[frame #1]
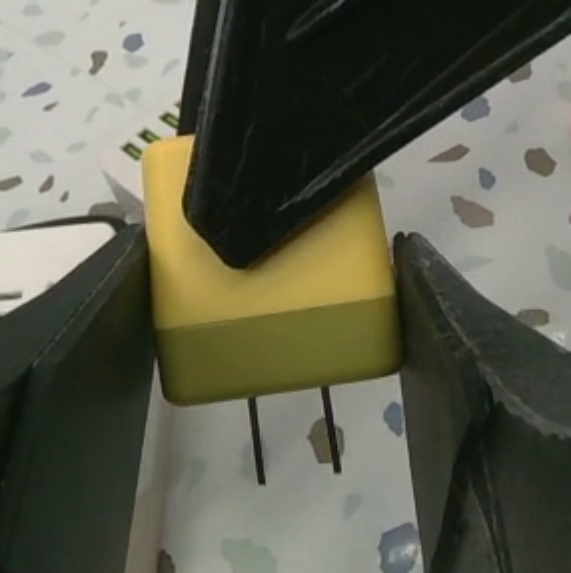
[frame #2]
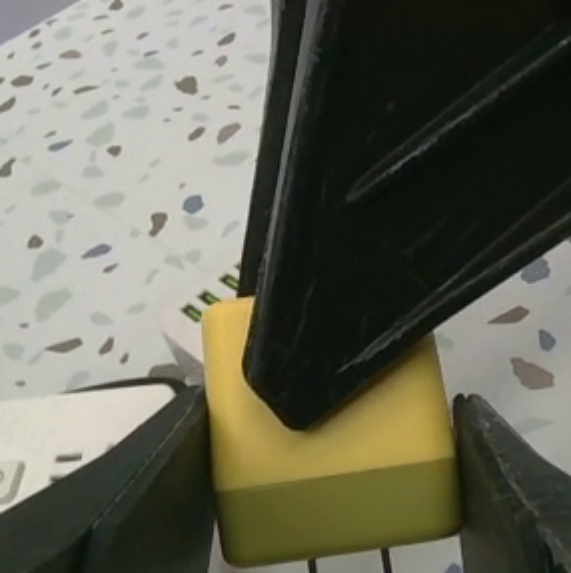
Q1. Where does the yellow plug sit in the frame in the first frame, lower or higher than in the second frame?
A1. Higher

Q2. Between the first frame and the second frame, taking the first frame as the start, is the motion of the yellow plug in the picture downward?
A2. Yes

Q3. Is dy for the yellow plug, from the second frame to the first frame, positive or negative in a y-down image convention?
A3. Negative

